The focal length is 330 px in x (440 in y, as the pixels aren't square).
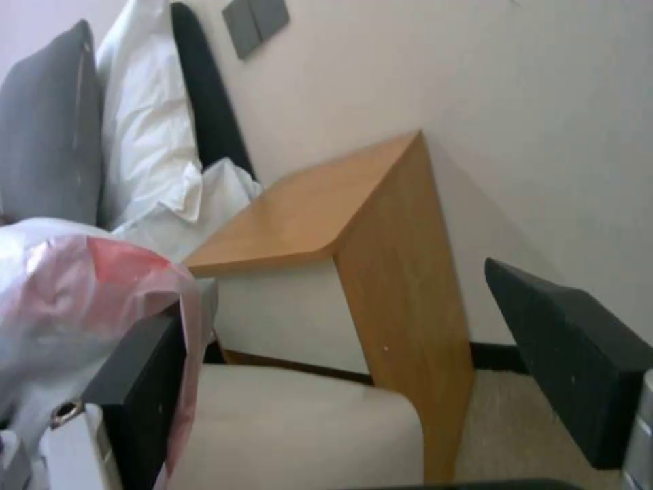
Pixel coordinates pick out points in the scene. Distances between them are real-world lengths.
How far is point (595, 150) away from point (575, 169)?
0.031 meters

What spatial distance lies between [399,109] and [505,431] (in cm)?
50.6

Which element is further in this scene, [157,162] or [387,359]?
[157,162]

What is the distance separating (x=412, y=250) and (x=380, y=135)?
21.4 centimetres

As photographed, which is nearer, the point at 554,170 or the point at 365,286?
the point at 365,286

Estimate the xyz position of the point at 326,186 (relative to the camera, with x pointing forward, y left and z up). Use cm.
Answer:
(60.3, 0.2, 8.2)

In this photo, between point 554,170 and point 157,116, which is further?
point 157,116

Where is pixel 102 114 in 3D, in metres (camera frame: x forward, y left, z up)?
(0.745, 0.511, 0.226)

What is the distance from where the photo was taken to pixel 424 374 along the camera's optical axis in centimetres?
56.2

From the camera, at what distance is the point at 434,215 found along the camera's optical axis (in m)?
0.636

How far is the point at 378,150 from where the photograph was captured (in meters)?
0.636

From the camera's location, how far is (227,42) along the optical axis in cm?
79.4

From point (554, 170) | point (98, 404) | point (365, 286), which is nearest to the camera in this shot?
point (98, 404)

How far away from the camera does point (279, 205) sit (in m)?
0.642

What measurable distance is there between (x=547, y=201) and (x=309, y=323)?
429mm

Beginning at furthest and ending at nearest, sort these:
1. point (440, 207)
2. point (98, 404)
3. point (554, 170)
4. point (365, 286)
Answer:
point (440, 207)
point (554, 170)
point (365, 286)
point (98, 404)

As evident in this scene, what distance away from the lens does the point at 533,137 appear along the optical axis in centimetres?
53.2

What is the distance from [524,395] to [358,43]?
0.617m

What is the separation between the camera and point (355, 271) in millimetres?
431

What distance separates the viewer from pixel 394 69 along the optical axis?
0.610m

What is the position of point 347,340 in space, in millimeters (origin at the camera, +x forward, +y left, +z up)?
(461, -28, -97)

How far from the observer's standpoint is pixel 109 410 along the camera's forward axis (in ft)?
0.237

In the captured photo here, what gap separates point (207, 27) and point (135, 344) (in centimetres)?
86.8
